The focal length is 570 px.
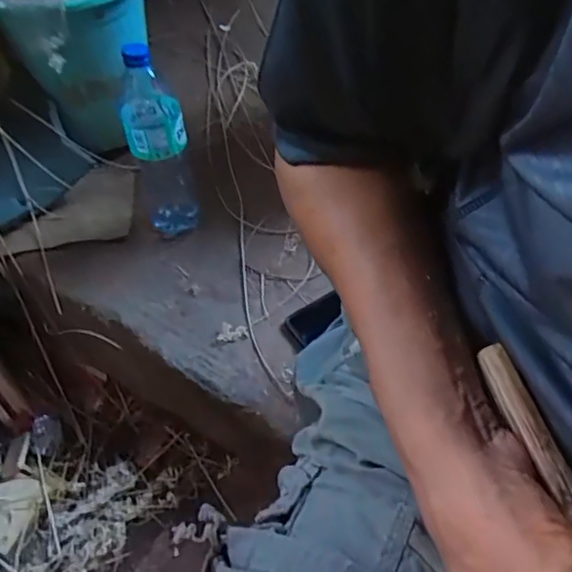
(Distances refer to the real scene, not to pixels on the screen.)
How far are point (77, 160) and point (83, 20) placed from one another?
197 millimetres

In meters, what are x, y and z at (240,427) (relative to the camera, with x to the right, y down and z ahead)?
(-0.055, 0.171, 0.691)

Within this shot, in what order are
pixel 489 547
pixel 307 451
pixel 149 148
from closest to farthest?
pixel 489 547 → pixel 307 451 → pixel 149 148

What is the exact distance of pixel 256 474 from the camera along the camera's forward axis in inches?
28.06

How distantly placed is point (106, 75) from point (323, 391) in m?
0.637

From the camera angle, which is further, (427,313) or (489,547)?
(427,313)

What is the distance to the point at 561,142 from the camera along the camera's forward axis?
7.60 inches

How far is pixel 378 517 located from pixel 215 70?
3.351ft

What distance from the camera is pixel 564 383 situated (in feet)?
0.806

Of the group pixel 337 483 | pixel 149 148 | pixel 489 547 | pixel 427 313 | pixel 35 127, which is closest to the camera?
pixel 489 547

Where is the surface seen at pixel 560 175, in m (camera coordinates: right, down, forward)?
(0.096, -0.039, 0.200)

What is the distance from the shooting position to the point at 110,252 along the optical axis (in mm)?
833

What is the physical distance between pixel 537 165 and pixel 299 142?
0.142 meters

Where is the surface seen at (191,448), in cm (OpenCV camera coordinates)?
(-13.2, 22.7, 80.1)

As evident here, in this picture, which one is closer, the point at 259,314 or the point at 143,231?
the point at 259,314

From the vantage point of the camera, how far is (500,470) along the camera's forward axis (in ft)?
0.768

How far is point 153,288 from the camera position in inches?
30.71

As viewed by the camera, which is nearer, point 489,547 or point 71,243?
point 489,547

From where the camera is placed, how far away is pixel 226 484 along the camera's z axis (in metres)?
0.729

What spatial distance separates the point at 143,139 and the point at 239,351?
0.944ft

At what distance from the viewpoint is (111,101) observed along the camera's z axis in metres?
0.871

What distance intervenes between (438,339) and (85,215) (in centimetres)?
71.4

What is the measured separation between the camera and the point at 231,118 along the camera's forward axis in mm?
1024
